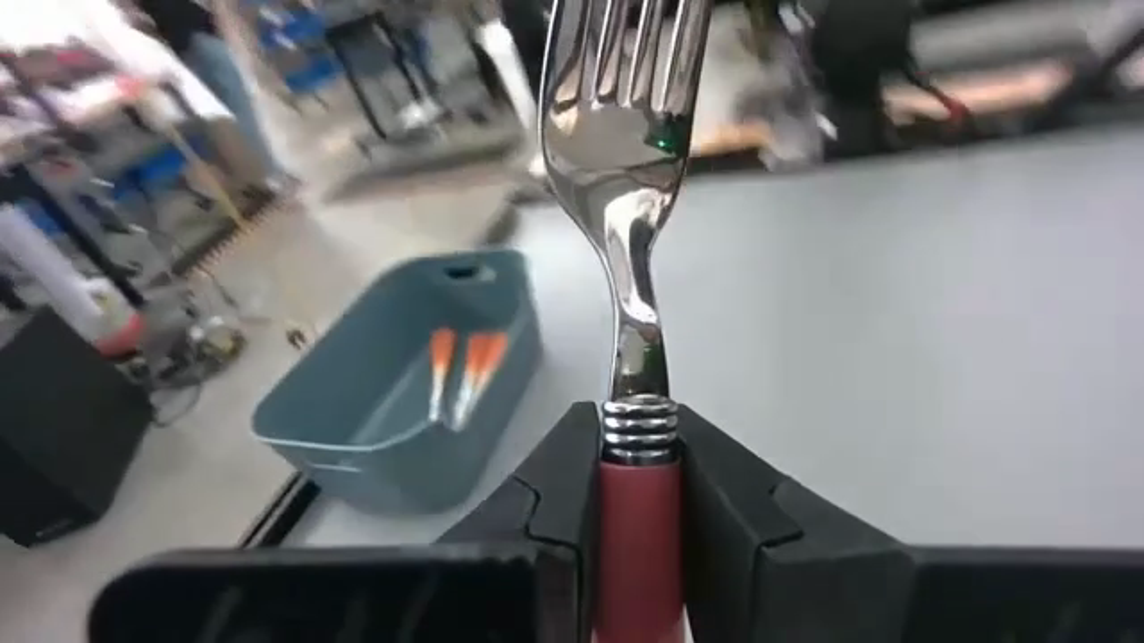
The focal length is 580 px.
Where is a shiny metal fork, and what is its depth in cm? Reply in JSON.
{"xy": [617, 97], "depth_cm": 9.3}
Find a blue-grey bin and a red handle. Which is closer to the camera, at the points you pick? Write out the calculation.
Blue-grey bin: pixel (344, 422), depth: about 42.8 cm
Red handle: pixel (640, 565), depth: about 8.2 cm
Compare the depths: 8.2 < 42.8
Closer to the camera: red handle
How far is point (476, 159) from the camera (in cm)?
367.0
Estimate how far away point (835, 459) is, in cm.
31.1
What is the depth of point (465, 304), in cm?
49.7
